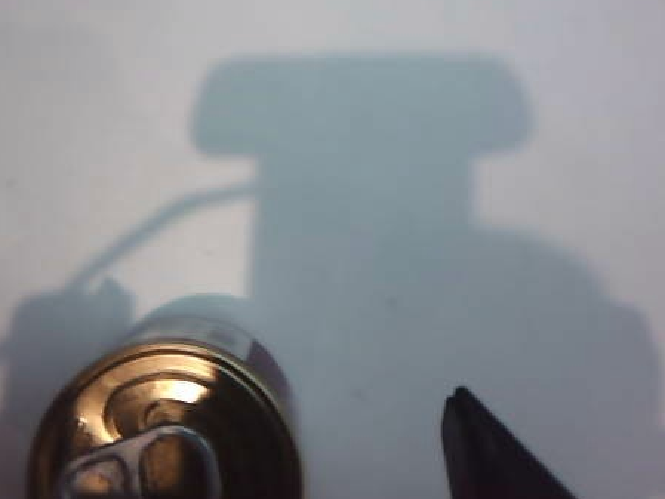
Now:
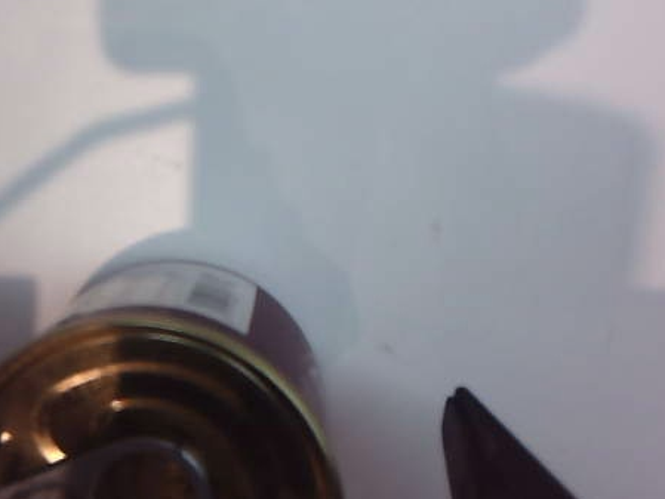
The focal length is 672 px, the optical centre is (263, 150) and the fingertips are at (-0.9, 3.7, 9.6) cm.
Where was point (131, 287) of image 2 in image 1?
[168, 330]
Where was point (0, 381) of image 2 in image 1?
[82, 382]
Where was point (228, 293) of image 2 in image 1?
[233, 338]
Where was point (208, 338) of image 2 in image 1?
[220, 359]
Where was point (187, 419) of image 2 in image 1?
[205, 417]
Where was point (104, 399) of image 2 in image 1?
[150, 398]
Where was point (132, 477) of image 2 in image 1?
[165, 453]
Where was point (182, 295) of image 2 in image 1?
[204, 334]
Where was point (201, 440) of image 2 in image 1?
[213, 433]
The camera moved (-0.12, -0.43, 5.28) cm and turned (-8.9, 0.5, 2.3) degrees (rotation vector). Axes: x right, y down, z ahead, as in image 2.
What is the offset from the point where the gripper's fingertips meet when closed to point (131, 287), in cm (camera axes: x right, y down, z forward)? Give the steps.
Match in image 1: (168, 330)
Lens distortion: small
Without the rotation = (168, 330) rotated by (8.9, -0.5, -2.3) degrees = (170, 226)
Disparity in y = 226 − 287 = -61 px
Pixels from centre = 226 − 150 = 76 px
Depth = (focal length × move down − pixels from centre × move ahead) / disparity = (672 × (-0.43) − 76 × 5.28) / (-61) = (-288.96 − 401.28) / (-61) = -690.24 / (-61) = 11.3 cm
Right of the camera = (x − centre x) × depth / focal length = (131 − 263) × 11.3 / 672 = -2.2 cm
Down from the camera = (y − centre y) × depth / focal length = (287 − 150) × 11.3 / 672 = 2.3 cm
From the fingertips = (right, down, depth) − fingertips = (-2.2, 2.3, 11.3) − (-0.9, 3.7, 9.6) = (-1.3, -1.4, 1.7) cm
Would the fingertips close on that exact spot? no
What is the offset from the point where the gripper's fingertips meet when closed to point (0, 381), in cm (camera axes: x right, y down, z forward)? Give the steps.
Match in image 1: (82, 382)
Lens distortion: small
Without the rotation = (82, 382) rotated by (8.9, -0.5, -2.3) degrees = (90, 277)
Disparity in y = 277 − 381 = -104 px
Pixels from centre = 277 − 150 = 127 px
Depth = (focal length × move down − pixels from centre × move ahead) / disparity = (672 × (-0.43) − 127 × 5.28) / (-104) = (-288.96 − 670.56) / (-104) = -959.52 / (-104) = 9.2 cm
Right of the camera = (x − centre x) × depth / focal length = (0 − 263) × 9.2 / 672 = -3.6 cm
Down from the camera = (y − centre y) × depth / focal length = (381 − 150) × 9.2 / 672 = 3.2 cm
From the fingertips = (right, down, depth) − fingertips = (-3.6, 3.2, 9.2) − (-0.9, 3.7, 9.6) = (-2.7, -0.5, -0.4) cm
Would the fingertips close on that exact spot? maybe
